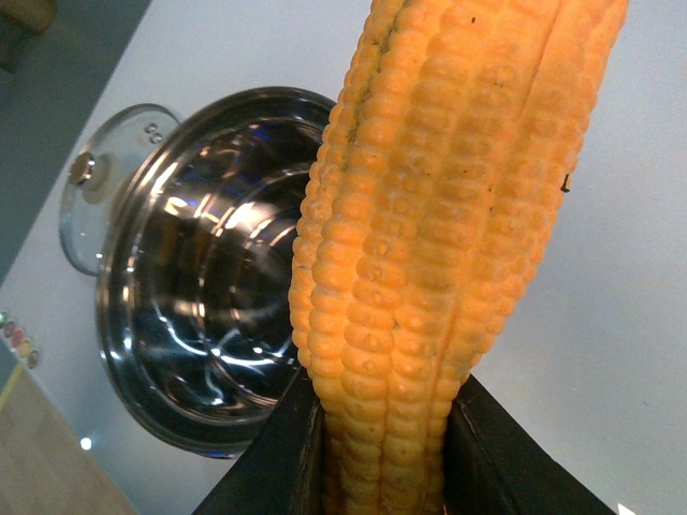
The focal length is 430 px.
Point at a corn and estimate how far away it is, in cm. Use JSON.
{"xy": [428, 235], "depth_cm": 6.9}
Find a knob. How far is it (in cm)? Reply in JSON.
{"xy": [82, 167], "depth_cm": 52.5}
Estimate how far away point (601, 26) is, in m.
0.069
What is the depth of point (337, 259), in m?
0.074
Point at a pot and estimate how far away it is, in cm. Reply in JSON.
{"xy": [205, 290], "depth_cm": 38.5}
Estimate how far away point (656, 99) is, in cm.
31.1
